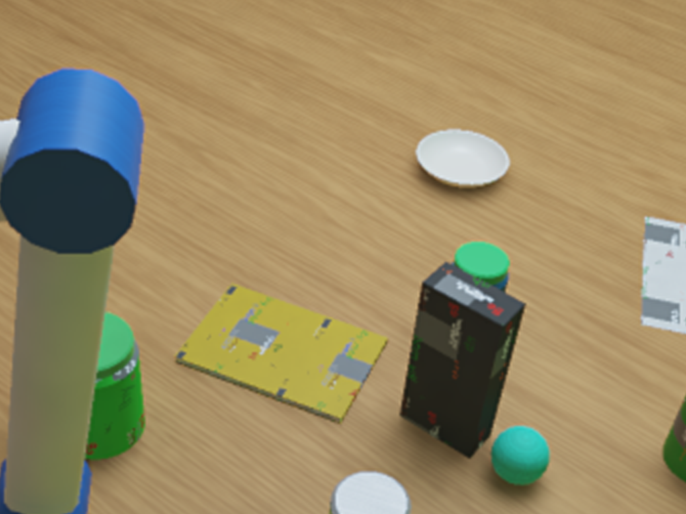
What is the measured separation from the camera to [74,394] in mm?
656

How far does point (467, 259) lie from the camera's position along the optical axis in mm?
1074

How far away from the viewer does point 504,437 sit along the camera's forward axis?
0.99 metres

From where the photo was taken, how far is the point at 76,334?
0.62 metres

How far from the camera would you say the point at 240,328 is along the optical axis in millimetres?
1130

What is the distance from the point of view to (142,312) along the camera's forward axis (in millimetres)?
1151

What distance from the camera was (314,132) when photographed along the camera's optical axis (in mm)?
1449

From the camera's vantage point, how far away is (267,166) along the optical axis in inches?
54.26

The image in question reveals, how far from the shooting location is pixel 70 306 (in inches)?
23.74

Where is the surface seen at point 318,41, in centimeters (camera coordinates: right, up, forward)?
(-3.9, 33.2, 164.0)

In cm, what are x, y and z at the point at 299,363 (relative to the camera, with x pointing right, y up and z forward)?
(-4.6, -11.3, 109.6)
